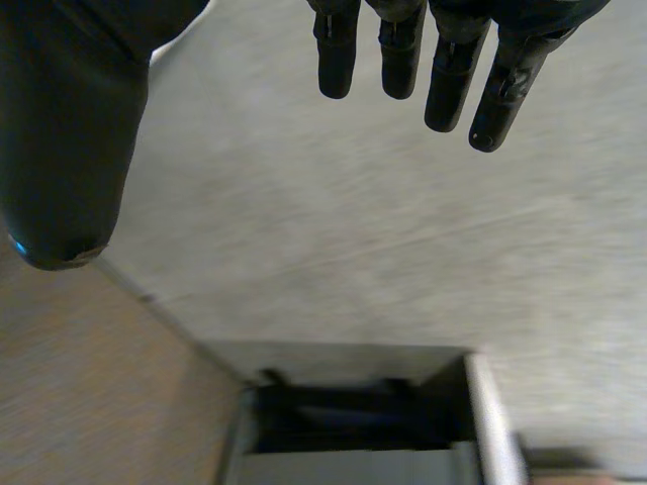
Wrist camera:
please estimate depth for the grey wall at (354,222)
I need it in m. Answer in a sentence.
The depth of the grey wall at (354,222) is 0.814m.
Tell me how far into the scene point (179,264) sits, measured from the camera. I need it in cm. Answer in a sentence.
Point (179,264) appears at a camera distance of 103.8cm.
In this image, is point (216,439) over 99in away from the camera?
no
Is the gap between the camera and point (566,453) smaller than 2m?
yes
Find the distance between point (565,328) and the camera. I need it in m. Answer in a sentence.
In camera coordinates, point (565,328) has a depth of 0.896m.
